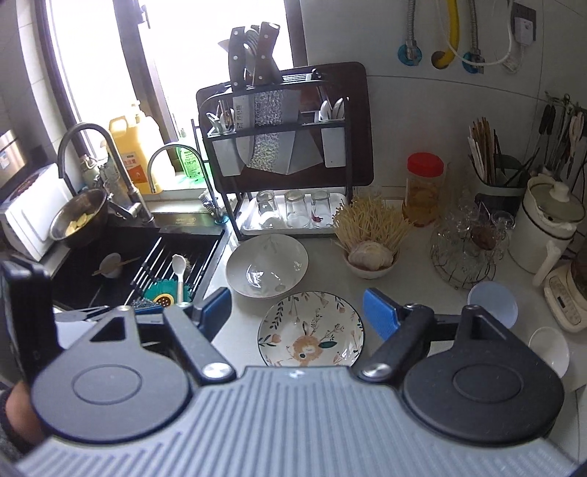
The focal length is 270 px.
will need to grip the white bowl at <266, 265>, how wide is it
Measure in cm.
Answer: roughly 18.4 centimetres
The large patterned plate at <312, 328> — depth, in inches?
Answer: roughly 18.8 inches
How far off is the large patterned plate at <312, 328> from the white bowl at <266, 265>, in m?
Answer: roughly 0.205 metres
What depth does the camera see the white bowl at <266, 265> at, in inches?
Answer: roughly 24.7 inches
